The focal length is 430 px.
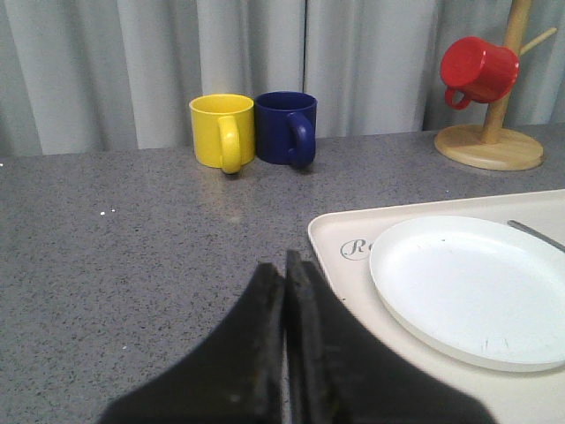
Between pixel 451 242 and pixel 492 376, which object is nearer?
pixel 492 376

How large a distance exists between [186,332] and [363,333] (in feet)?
0.95

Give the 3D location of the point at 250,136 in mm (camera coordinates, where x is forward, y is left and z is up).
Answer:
(602, 46, 78)

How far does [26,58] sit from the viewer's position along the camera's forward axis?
1.873ft

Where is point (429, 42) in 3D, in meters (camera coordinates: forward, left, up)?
(0.644, -0.216, 0.221)

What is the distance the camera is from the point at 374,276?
1.247ft

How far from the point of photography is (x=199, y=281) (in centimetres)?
39.6

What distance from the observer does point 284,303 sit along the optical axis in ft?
0.37

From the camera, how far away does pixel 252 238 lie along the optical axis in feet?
1.50

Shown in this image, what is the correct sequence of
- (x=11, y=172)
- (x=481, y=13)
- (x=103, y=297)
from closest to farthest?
(x=103, y=297)
(x=11, y=172)
(x=481, y=13)

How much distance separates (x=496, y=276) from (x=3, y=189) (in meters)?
0.57

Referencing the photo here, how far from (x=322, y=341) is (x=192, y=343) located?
0.28m

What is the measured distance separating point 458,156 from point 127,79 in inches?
19.04

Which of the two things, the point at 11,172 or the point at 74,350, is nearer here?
the point at 74,350

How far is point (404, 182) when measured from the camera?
563 mm

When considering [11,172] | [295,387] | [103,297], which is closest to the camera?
[295,387]

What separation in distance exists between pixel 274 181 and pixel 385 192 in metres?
0.14

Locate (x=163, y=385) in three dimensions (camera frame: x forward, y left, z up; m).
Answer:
(0.063, 0.017, -0.028)

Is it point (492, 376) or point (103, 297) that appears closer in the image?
point (492, 376)

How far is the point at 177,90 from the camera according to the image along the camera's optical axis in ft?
2.12

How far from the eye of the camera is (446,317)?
35.3cm

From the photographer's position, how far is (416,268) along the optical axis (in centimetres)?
40.8

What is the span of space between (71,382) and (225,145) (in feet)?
1.03
